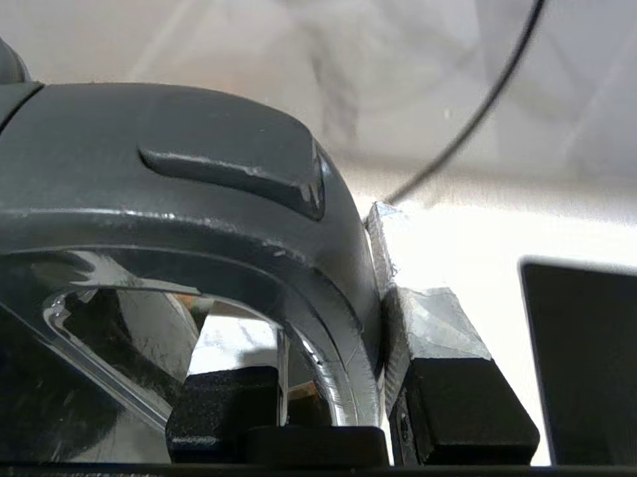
Compare the spot at 180,57 with the spot at 514,218: which one is closer to the camera?
Options: the spot at 514,218 | the spot at 180,57
the spot at 180,57
The spot at 514,218 and the spot at 572,48: distance?
Options: 22 in | 7 in | 4 in | 13 in
7 in
the camera and the spot at 572,48 more than 6 in apart?
Options: Yes | No
Yes
what depth is the spot at 385,187 at
Options: 39 in | 9 in | 4 in | 18 in
18 in
What's the camera depth reading for the spot at 373,188?
Options: 18 in | 13 in | 6 in | 9 in
18 in
Estimate the true distance between the spot at 385,187 and the spot at 180,57.
Options: 57 in | 17 in | 9 in | 31 in
9 in
For this image, determine the depth of the spot at 584,382.
Options: 29 in | 15 in | 57 in | 8 in
15 in
